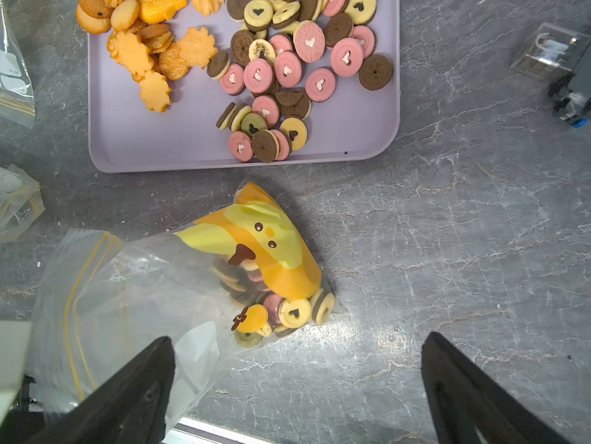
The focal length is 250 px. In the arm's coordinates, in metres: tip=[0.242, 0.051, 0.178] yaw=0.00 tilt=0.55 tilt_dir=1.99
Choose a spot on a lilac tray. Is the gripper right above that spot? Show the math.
Lilac tray: at (183, 150)
Spot straight below the gripper: (334, 272)
Gap right in the picture ~ -0.184 m
Gap up in the picture ~ 0.131 m
Picture right, in the arm's axes = (cos(yaw), sin(yaw)) = (cos(0.00), sin(0.00)) = (1.000, 0.000)
Picture up, in the arm's axes = (-sin(yaw), cos(yaw)) = (0.000, 1.000)
Move = gap right * picture right + gap up * picture up = -0.184 * (1.000, 0.000) + 0.131 * (0.000, 1.000) = (-0.184, 0.131) m
Goal = tip + move = (0.242, 0.051) + (-0.184, 0.131) = (0.058, 0.182) m
Length of the move = sqrt((-0.184)**2 + 0.131**2) = 0.226 m
Lined up (within 0.02 m)? 0.226 >= 0.02, so no
